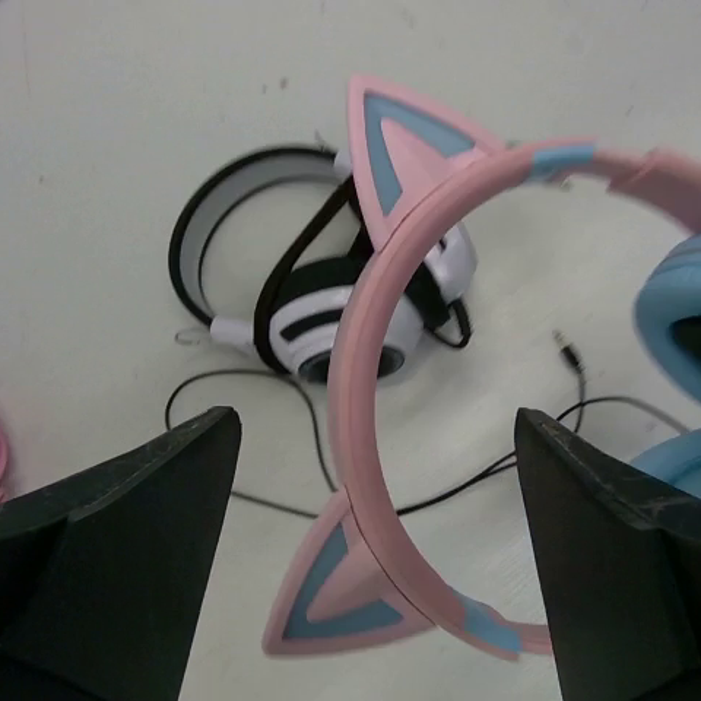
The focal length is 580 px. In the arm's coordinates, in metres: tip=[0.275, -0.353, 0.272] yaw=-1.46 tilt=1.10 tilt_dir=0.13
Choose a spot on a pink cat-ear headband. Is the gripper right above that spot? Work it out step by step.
Pink cat-ear headband: at (358, 584)
Where the gripper would land: (405, 458)
Gap right in the picture ≈ -0.010 m
Gap up in the picture ≈ -0.049 m
Picture right, in the arm's axes = (cos(yaw), sin(yaw)) = (cos(-1.46), sin(-1.46)) = (0.111, -0.994)
Picture up, in the arm's axes = (-sin(yaw), cos(yaw)) = (0.994, 0.111)
Move = gap right × picture right + gap up × picture up = -0.010 × (0.111, -0.994) + (-0.049) × (0.994, 0.111) = (-0.050, 0.005) m
New position = tip + move = (0.275, -0.353) + (-0.050, 0.005) = (0.225, -0.348) m
Length of the move = √((-0.050)² + 0.005²) = 0.050 m
Lined up (within 0.02 m)? 0.050 ≥ 0.02, so no
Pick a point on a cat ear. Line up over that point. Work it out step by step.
Cat ear: at (411, 142)
Where the gripper would land: (405, 458)
Gap right in the picture ≈ 0.009 m
Gap up in the picture ≈ 0.084 m
Picture right, in the arm's axes = (cos(yaw), sin(yaw)) = (cos(-1.46), sin(-1.46)) = (0.111, -0.994)
Picture up, in the arm's axes = (-sin(yaw), cos(yaw)) = (0.994, 0.111)
Move = gap right × picture right + gap up × picture up = 0.009 × (0.111, -0.994) + 0.084 × (0.994, 0.111) = (0.084, 0.000) m
New position = tip + move = (0.275, -0.353) + (0.084, 0.000) = (0.359, -0.353) m
Length of the move = √(0.084² + 0.000²) = 0.084 m
Lined up to begin with (within 0.02 m)? 0.084 ≥ 0.02, so no
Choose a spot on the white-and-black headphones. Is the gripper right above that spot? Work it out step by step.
White-and-black headphones: at (300, 303)
Where the gripper would land: (405, 458)
Gap right in the picture ≈ -0.056 m
Gap up in the picture ≈ 0.082 m
Picture right, in the arm's axes = (cos(yaw), sin(yaw)) = (cos(-1.46), sin(-1.46)) = (0.111, -0.994)
Picture up, in the arm's axes = (-sin(yaw), cos(yaw)) = (0.994, 0.111)
Move = gap right × picture right + gap up × picture up = -0.056 × (0.111, -0.994) + 0.082 × (0.994, 0.111) = (0.075, 0.065) m
New position = tip + move = (0.275, -0.353) + (0.075, 0.065) = (0.350, -0.288) m
Length of the move = √(0.075² + 0.065²) = 0.099 m
Lined up (within 0.02 m)? 0.099 ≥ 0.02, so no
